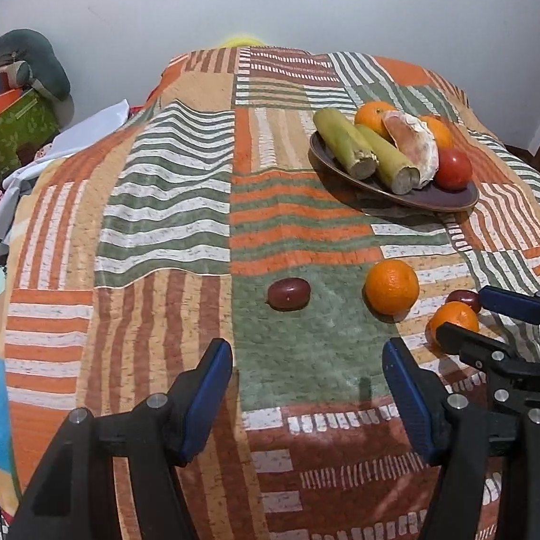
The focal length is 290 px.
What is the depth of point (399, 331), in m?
0.187
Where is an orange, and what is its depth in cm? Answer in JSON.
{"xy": [391, 287], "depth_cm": 17.7}
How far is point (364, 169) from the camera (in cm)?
24.7
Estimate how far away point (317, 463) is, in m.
0.118
